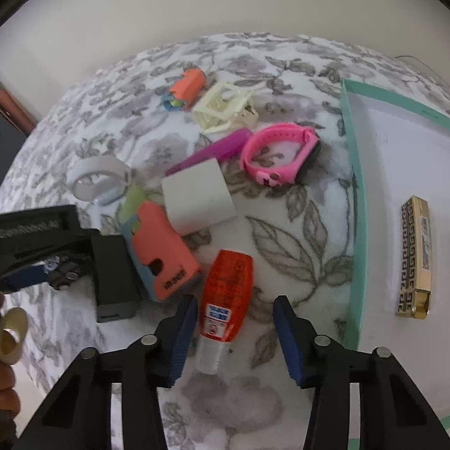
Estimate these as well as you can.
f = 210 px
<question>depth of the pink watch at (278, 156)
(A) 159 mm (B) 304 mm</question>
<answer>(A)</answer>
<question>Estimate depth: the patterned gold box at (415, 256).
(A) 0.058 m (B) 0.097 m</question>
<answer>(B)</answer>
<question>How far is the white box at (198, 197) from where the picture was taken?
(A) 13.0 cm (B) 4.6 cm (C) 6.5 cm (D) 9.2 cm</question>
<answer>(A)</answer>
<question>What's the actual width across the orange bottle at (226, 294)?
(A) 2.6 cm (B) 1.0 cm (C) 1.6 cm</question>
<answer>(A)</answer>
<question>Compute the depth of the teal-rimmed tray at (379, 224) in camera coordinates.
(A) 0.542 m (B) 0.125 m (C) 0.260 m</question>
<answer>(B)</answer>
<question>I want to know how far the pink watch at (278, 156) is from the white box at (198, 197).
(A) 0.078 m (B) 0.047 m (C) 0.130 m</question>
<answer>(A)</answer>
